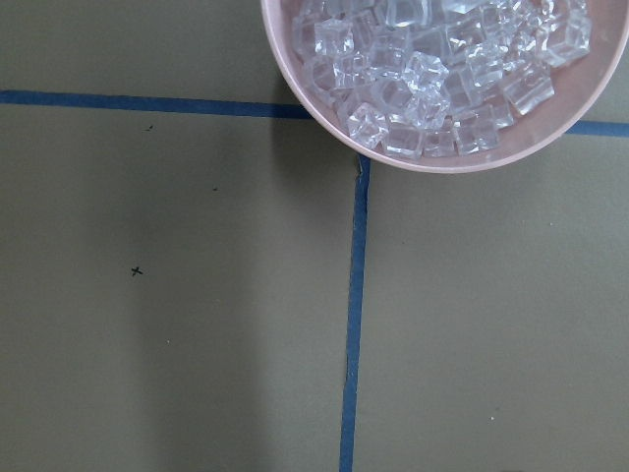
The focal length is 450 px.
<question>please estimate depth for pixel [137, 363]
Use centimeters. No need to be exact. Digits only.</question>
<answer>35</answer>
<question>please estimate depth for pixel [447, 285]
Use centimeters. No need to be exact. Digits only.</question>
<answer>35</answer>
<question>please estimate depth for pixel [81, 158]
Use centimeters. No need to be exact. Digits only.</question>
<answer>34</answer>
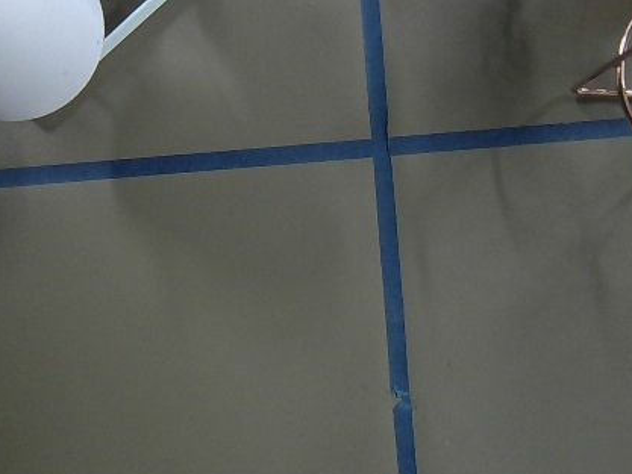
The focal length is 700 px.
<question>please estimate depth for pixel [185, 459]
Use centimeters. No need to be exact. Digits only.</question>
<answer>38</answer>
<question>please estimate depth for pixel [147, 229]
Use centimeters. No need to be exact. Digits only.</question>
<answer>38</answer>
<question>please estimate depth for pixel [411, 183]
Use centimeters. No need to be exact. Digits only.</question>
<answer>38</answer>
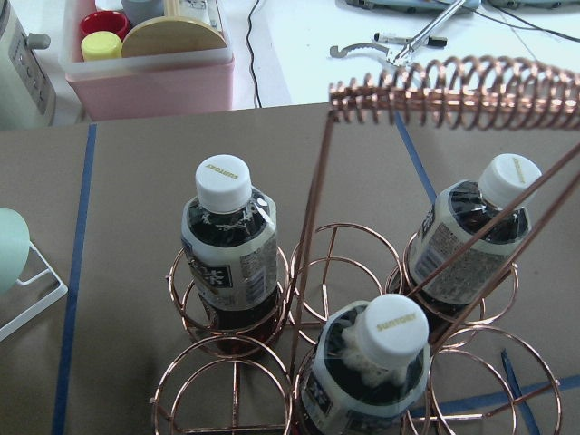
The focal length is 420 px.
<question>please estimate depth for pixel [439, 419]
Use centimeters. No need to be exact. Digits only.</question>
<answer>37</answer>
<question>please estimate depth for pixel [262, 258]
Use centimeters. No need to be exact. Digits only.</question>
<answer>26</answer>
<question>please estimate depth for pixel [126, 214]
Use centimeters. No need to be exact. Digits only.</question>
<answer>47</answer>
